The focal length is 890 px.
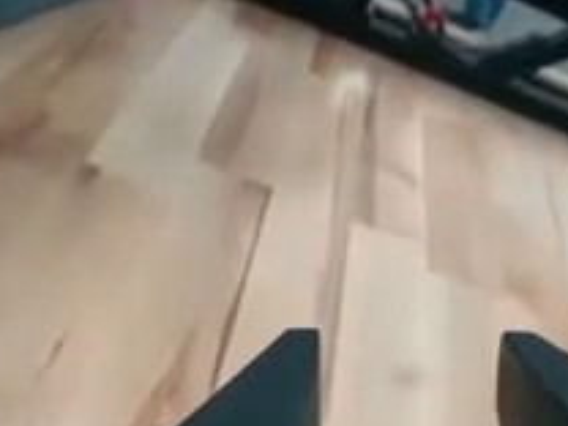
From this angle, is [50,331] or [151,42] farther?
[151,42]

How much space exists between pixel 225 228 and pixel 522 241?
0.20 meters

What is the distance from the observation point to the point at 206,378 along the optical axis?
0.33 metres

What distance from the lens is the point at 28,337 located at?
1.015ft

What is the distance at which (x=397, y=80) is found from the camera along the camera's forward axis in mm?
670

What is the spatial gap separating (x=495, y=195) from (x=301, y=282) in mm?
209

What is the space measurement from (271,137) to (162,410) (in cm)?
23.5

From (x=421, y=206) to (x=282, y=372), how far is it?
425 millimetres

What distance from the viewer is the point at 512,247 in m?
0.51

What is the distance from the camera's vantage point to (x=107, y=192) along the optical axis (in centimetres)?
40.1

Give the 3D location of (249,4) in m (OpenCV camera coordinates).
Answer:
(-0.025, -0.161, 0.687)

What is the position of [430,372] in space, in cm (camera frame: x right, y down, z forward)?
(6.3, 6.8, 37.6)

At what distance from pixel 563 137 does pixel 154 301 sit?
46.2cm

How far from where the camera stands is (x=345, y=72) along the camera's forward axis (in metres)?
0.65

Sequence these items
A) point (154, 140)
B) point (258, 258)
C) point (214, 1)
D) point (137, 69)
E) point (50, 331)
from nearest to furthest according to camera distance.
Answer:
1. point (50, 331)
2. point (258, 258)
3. point (154, 140)
4. point (137, 69)
5. point (214, 1)

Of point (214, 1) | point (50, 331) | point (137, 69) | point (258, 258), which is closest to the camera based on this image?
point (50, 331)

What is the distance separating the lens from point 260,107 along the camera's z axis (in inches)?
21.23

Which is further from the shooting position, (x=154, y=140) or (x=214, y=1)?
(x=214, y=1)

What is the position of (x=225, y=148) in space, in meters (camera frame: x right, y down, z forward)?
(-0.031, -0.034, 0.478)

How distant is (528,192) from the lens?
0.58 meters

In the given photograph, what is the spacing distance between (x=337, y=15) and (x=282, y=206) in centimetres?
30.5

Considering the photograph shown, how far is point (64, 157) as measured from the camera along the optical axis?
412 mm
